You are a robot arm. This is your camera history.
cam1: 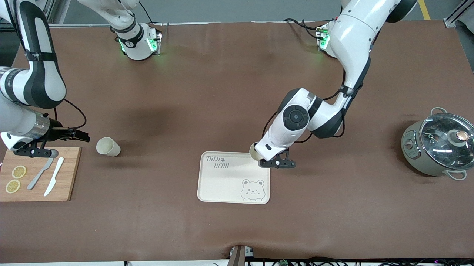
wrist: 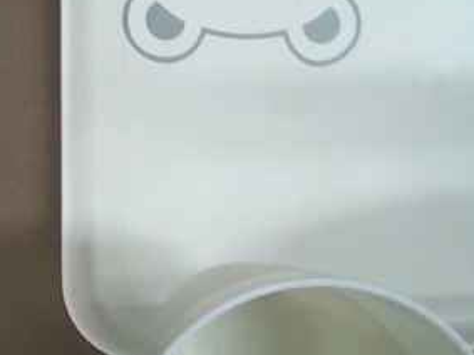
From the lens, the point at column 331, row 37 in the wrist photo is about 26 cm away.
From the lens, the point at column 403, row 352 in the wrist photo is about 18 cm away.
